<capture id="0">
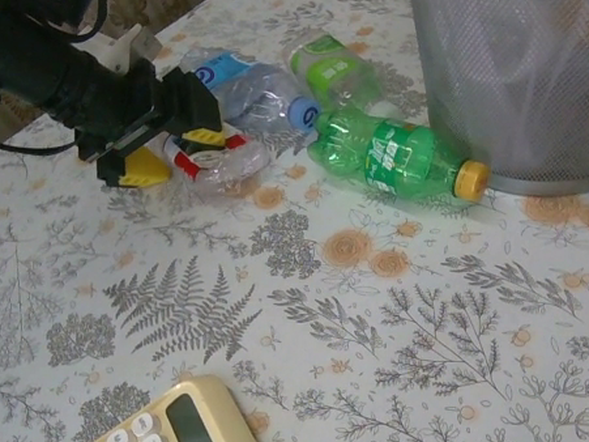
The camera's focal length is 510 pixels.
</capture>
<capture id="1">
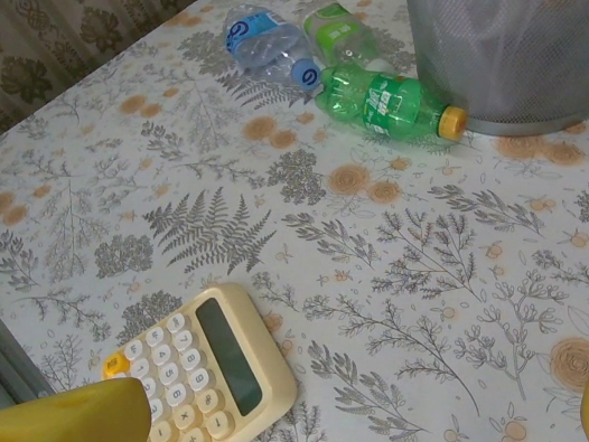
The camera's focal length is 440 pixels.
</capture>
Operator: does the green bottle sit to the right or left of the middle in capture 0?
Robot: Right.
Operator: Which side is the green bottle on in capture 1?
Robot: Right.
